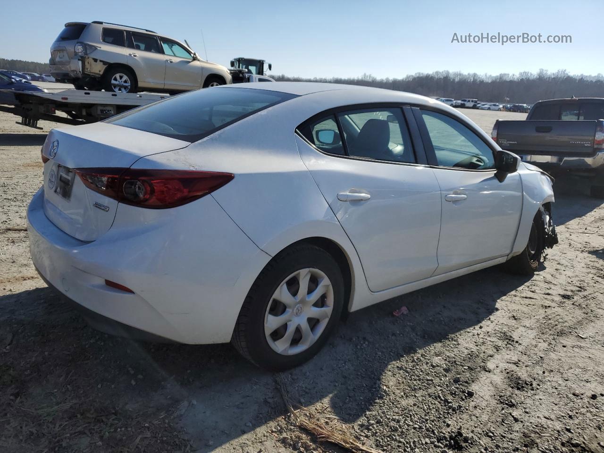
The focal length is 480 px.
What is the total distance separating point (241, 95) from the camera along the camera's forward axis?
3135mm

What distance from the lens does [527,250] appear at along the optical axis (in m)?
4.52

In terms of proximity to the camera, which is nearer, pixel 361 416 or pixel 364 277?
pixel 361 416

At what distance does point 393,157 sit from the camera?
125 inches

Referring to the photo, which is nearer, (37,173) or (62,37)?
(37,173)

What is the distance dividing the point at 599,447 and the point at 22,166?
8628mm

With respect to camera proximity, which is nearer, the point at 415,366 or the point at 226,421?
the point at 226,421

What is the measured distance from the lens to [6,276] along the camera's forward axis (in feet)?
12.2

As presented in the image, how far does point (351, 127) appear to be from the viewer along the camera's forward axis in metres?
3.02

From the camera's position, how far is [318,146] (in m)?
2.79

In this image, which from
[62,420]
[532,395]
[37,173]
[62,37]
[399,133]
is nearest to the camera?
[62,420]

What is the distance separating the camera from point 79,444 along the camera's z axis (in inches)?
83.9

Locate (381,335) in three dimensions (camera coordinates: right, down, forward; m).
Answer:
(0.55, 0.76, 3.34)

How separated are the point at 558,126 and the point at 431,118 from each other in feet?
20.5

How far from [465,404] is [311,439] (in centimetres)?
92

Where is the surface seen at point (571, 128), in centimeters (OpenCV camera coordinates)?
(477, -173, 845)

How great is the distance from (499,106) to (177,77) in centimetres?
7738

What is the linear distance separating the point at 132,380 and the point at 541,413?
224 centimetres

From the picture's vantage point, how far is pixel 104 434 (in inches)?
86.6

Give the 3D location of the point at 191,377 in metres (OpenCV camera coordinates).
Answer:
(-0.62, 0.85, 2.69)

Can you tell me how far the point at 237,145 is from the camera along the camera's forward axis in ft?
8.21

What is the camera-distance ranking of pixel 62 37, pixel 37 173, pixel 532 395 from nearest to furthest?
pixel 532 395, pixel 37 173, pixel 62 37

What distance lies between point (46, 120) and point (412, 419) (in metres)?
11.0
